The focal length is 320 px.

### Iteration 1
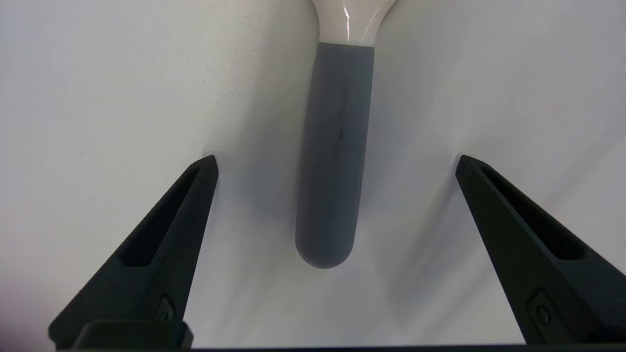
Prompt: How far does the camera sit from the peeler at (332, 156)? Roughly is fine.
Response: ~10 centimetres

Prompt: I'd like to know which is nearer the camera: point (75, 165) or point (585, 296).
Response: point (585, 296)

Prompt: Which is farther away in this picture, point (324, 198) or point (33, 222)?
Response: point (33, 222)


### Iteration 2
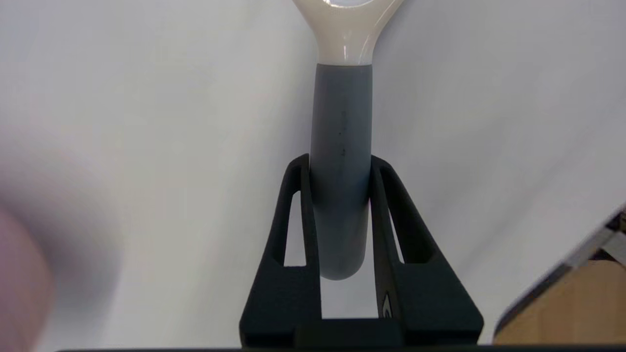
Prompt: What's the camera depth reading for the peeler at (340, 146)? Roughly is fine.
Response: ~10 centimetres


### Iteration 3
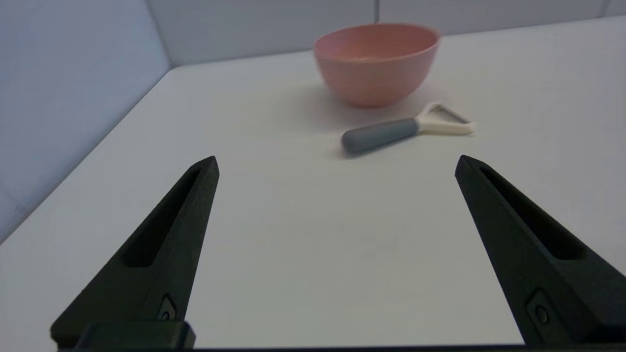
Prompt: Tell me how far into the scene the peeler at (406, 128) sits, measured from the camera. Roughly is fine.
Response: ~32 centimetres

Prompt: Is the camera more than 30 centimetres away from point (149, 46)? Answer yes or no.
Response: yes

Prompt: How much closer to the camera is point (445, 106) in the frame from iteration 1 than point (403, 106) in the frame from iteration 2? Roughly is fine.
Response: 3 centimetres

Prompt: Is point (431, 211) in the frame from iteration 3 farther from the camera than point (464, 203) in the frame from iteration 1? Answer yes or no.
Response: yes

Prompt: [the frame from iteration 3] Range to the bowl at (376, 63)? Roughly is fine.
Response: ~31 centimetres

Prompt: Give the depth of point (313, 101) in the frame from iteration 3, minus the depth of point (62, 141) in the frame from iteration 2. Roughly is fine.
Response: 26 centimetres

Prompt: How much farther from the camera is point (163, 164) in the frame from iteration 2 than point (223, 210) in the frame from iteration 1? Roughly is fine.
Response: 3 centimetres

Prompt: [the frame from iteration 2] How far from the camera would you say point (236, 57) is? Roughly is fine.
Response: ~14 centimetres

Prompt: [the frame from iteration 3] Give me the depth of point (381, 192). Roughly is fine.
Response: ~27 centimetres

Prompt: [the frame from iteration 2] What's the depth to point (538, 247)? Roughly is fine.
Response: ~18 centimetres

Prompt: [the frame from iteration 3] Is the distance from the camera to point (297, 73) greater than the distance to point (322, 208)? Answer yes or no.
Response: yes

